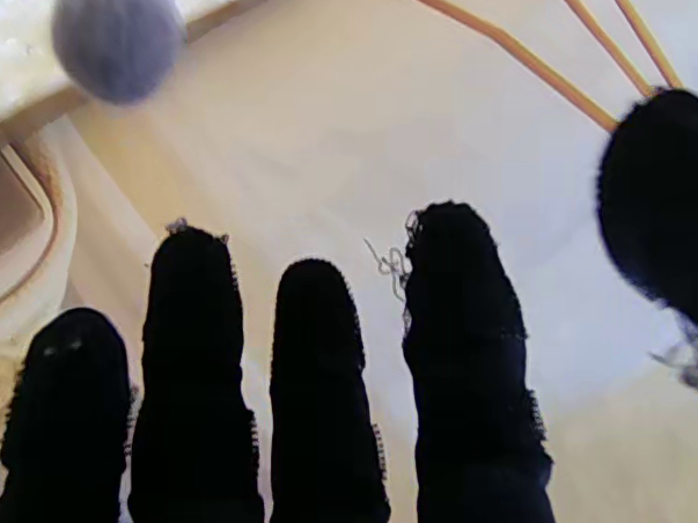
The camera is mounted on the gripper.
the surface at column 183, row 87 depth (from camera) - 41.0 cm
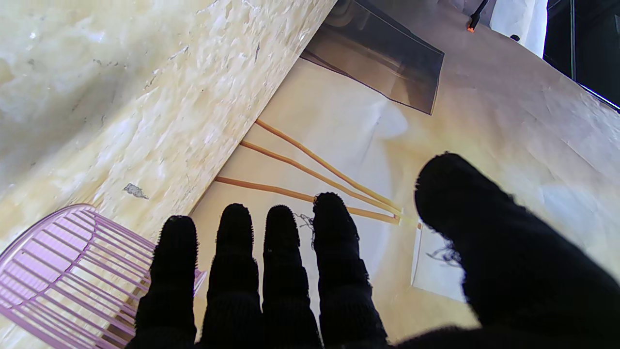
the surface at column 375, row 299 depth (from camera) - 45.3 cm
